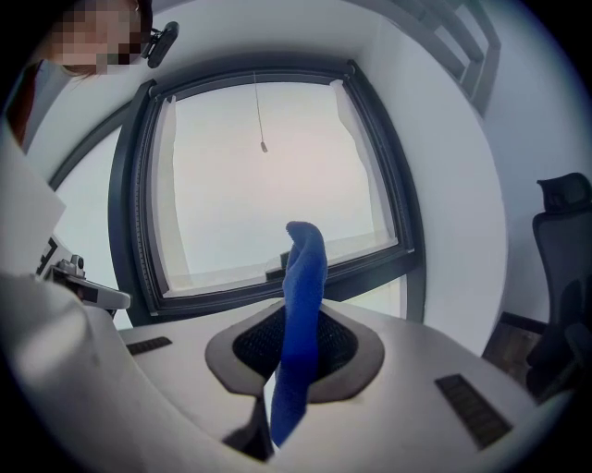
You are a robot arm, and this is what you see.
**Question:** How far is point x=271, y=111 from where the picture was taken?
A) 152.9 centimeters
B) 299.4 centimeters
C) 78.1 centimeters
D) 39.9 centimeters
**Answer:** D

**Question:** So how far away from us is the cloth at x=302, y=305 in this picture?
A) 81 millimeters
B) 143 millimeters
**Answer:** A

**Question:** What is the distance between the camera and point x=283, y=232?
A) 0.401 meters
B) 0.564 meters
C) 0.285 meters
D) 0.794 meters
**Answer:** A

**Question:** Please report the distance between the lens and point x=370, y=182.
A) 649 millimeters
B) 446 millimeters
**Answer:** B

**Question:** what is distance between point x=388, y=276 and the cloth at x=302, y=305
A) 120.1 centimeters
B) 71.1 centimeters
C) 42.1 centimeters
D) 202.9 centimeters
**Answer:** C

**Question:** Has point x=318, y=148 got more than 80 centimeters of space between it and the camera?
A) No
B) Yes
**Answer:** A

